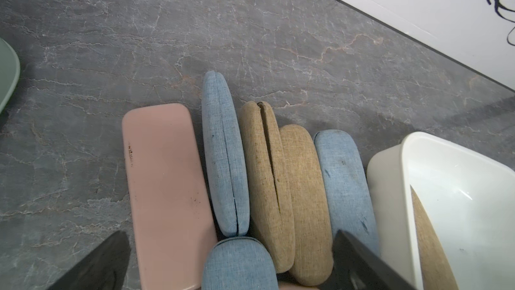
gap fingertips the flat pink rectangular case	124 millimeters
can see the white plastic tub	yes
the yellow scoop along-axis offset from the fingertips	no yellow scoop in view
